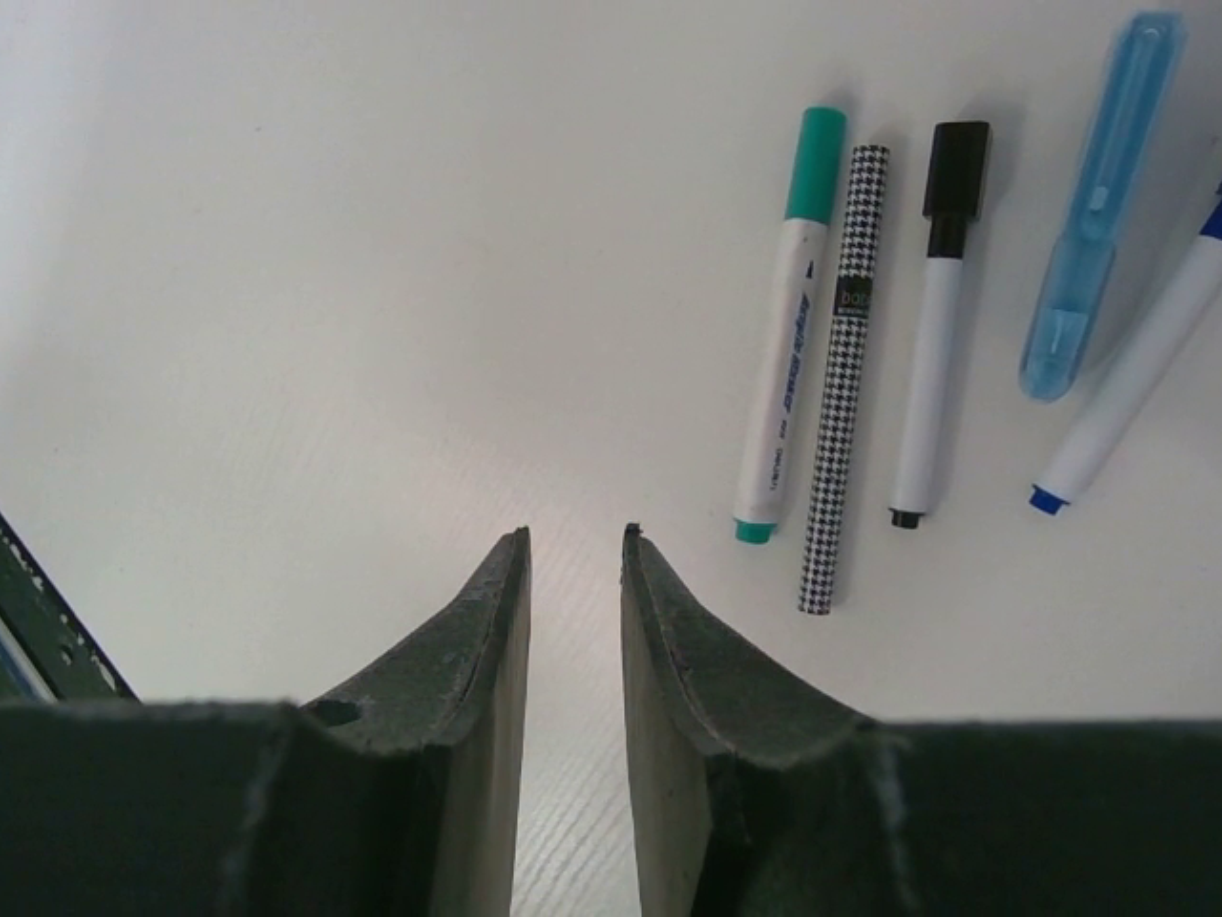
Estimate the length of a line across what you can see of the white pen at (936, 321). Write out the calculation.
Real span: about 10.4 cm
Edges: (908, 529), (963, 123)
Span in pixels = sqrt((963 - 908)^2 + (529 - 123)^2) = 410 px
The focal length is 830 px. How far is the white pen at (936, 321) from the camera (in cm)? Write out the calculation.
Distance from the camera = focal length * real span / span in pixels = 830 * 10.4 / 410 = 21.1 cm
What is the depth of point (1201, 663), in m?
0.194
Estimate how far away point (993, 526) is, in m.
0.214
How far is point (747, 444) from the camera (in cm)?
24.0
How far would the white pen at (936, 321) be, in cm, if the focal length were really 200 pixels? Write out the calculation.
Distance from the camera = focal length * real span / span in pixels = 200 * 10.4 / 410 = 5.1 cm
